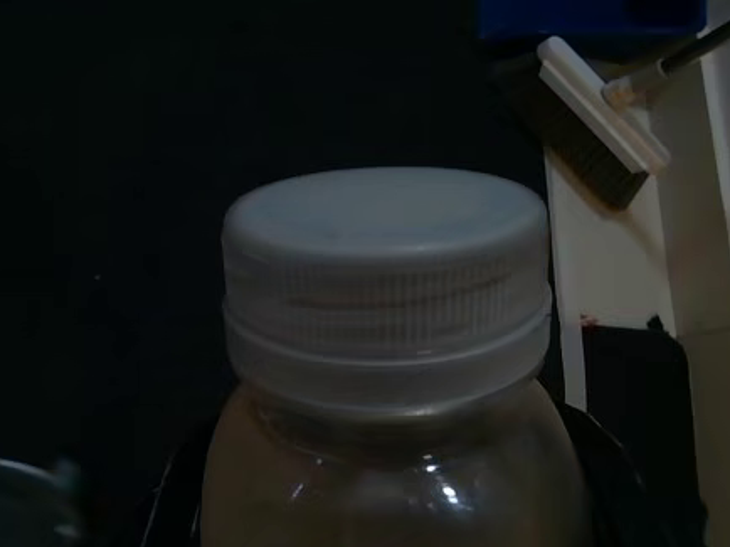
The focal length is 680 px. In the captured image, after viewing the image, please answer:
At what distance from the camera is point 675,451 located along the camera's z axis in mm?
434

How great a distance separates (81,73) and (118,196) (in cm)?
7.2

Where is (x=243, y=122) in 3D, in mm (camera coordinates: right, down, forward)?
(-69, -86, 380)

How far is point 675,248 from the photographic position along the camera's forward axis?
0.47 meters

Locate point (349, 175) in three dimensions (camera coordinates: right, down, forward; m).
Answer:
(-0.002, -0.012, 0.082)

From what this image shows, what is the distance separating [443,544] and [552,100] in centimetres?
43.0

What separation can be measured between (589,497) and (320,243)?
0.04m

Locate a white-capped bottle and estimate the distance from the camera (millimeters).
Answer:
(386, 435), 62 millimeters

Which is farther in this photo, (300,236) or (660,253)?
(660,253)

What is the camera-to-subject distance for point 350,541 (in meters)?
0.06

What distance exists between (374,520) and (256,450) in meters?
0.01

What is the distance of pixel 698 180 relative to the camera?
46.4 centimetres

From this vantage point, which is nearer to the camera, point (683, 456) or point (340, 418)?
point (340, 418)

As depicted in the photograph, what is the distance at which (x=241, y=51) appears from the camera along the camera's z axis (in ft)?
1.28

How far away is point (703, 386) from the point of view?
1.454 ft

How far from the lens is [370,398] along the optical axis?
6.1 centimetres

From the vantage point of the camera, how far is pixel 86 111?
0.35m

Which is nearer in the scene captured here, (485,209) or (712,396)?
(485,209)
